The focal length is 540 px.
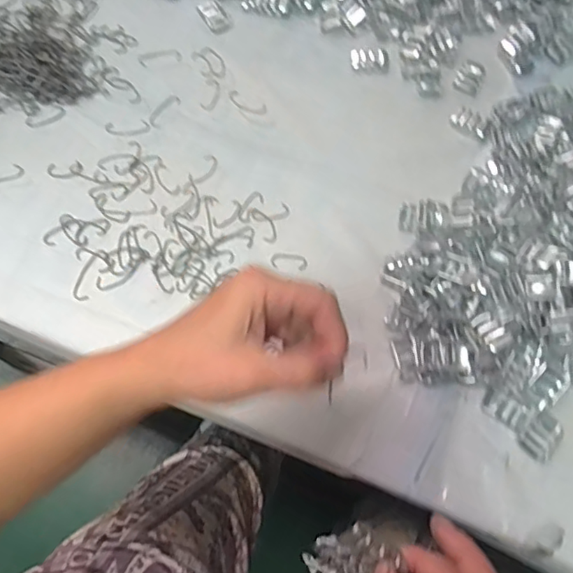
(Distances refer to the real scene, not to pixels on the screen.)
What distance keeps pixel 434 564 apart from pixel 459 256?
0.26m

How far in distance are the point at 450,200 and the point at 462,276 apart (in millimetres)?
93

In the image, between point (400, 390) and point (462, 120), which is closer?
point (400, 390)

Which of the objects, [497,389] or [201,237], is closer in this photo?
[497,389]

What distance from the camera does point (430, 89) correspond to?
0.57m

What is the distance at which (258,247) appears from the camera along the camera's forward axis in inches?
19.30

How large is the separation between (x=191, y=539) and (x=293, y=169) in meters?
0.37

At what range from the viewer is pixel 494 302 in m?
0.45

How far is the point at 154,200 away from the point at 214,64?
17.1 cm

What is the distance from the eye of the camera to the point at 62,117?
534mm

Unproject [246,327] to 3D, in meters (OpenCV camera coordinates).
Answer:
(-0.020, 0.021, 0.276)

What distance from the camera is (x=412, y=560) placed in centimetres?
29.1

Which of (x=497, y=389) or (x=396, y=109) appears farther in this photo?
(x=396, y=109)

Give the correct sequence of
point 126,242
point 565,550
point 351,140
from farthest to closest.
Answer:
point 351,140 → point 126,242 → point 565,550

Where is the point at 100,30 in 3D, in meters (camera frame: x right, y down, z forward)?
(-0.196, -0.270, 0.575)

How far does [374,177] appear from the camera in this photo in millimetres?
528

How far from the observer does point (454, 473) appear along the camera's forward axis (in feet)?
1.39

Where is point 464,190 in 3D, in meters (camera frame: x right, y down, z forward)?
(0.170, -0.092, 0.520)

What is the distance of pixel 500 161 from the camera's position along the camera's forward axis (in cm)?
52.7

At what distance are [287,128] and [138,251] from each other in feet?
0.63

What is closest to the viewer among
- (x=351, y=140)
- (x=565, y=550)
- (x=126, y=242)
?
(x=565, y=550)

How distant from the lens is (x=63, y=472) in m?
0.32

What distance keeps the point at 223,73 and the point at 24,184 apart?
0.738 ft
